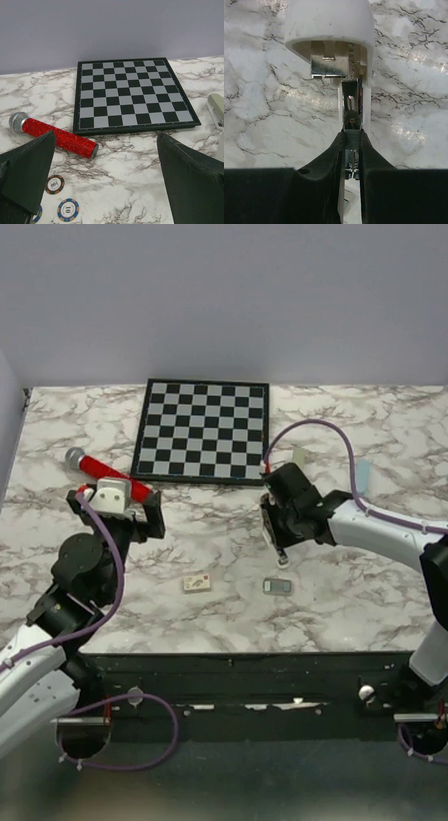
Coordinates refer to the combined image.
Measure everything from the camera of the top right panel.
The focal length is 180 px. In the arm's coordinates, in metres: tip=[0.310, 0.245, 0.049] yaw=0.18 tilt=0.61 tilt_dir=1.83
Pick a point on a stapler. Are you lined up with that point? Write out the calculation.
Stapler: at (329, 28)
Spot straight below the gripper: (353, 137)
Offset right in the image ≈ 0.003 m
Offset up in the image ≈ 0.068 m
Image right, in the arm's axes = (cos(yaw), sin(yaw)) = (cos(0.18), sin(0.18)) = (0.984, 0.179)
Image up, in the arm's axes = (-sin(yaw), cos(yaw)) = (-0.179, 0.984)
Move = offset right · image right + offset up · image up = 0.003 · (0.984, 0.179) + 0.068 · (-0.179, 0.984) = (-0.009, 0.067) m
Target = tip + move = (0.310, 0.245) + (-0.009, 0.067) = (0.301, 0.312) m
Length of the move = √((-0.009)² + 0.067²) = 0.068 m
Lined up (within 0.02 m)? 0.068 ≥ 0.02, so no
